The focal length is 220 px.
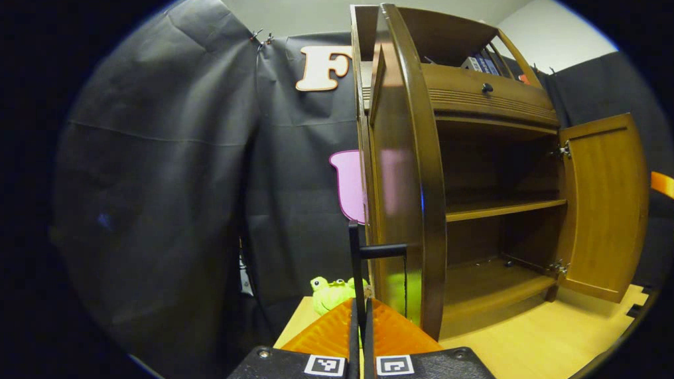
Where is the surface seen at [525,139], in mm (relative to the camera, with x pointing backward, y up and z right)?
(-430, 185, 549)

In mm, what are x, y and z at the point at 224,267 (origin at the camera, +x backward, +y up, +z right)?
(-460, -220, -299)

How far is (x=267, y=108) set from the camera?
0.728 m

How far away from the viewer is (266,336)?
55.3 cm

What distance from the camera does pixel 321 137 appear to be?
768mm

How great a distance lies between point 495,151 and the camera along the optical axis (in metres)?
0.647

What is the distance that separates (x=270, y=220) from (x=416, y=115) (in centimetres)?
66.3

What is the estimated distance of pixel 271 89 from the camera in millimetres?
740

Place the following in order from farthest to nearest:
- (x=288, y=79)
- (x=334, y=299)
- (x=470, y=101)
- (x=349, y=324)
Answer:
(x=288, y=79)
(x=334, y=299)
(x=470, y=101)
(x=349, y=324)

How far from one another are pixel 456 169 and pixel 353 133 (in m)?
0.413

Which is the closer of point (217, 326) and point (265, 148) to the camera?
point (217, 326)

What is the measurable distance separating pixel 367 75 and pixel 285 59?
2.058 feet

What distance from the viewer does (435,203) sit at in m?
0.111

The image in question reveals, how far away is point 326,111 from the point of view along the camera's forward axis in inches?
30.26

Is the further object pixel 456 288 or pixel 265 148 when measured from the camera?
pixel 265 148

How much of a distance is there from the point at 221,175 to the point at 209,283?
299mm

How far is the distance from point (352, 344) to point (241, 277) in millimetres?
636

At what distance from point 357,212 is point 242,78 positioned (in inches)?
27.52

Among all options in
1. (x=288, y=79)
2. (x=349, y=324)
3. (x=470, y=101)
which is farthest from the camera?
(x=288, y=79)

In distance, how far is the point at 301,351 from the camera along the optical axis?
6.5cm

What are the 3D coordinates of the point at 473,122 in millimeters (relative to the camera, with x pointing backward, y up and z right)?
(-333, 156, 261)

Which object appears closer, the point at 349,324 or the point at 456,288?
the point at 349,324

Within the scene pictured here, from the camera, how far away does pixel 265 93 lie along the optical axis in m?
0.722
